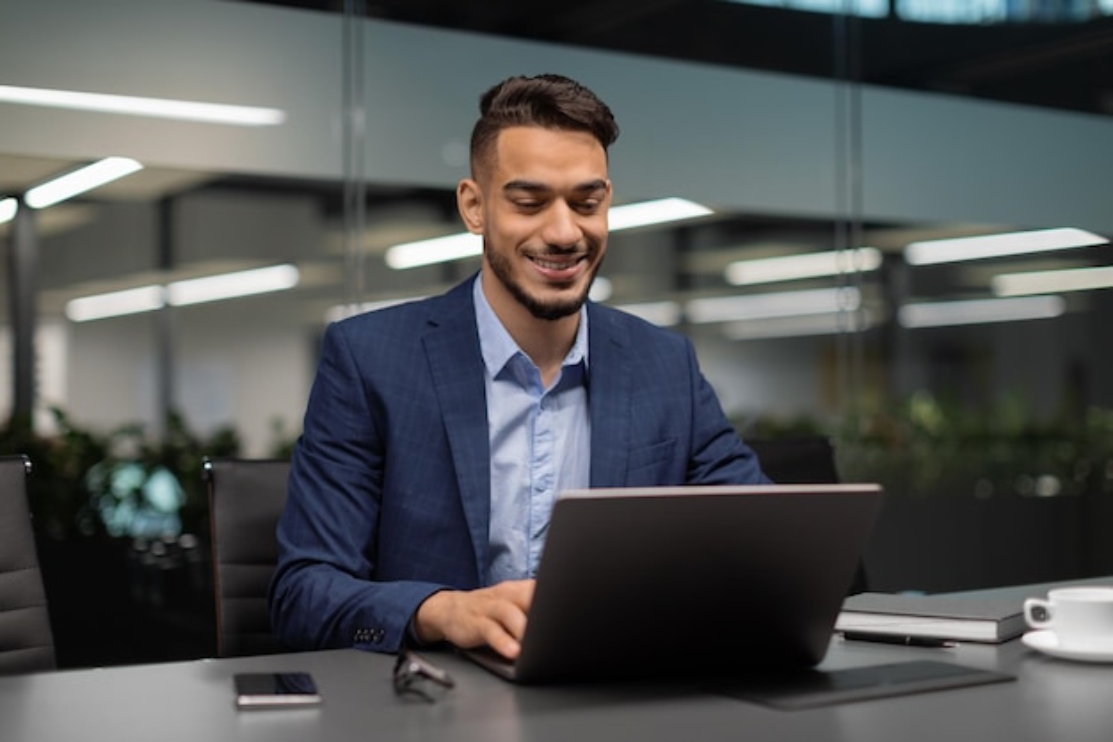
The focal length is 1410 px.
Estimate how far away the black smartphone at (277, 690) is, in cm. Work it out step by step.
Edge pixels: (233, 691), (318, 688)
True size across the line of sight ≈ 8.7 cm
Size in pixels = √((318 − 233)² + (691 − 688)²) = 85 px
Depth = focal length × true size ÷ size in pixels = 1410 × 8.7 ÷ 85 = 144.3 cm
